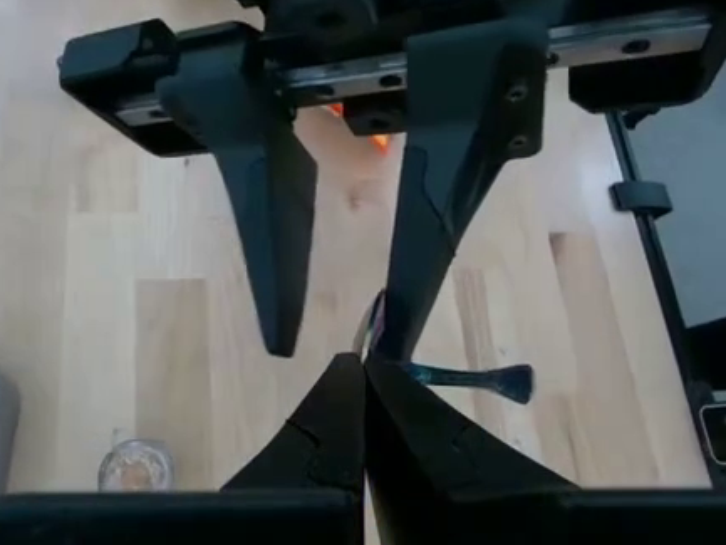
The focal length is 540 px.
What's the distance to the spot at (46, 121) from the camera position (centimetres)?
The depth is 37.3 centimetres.
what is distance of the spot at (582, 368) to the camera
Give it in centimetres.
That's 43.7 centimetres.
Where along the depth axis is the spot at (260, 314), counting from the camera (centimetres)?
It's roughly 14.0 centimetres from the lens.
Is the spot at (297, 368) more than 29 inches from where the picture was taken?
no
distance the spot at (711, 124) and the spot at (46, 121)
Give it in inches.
I get 81.3 inches.
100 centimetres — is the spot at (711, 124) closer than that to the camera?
no
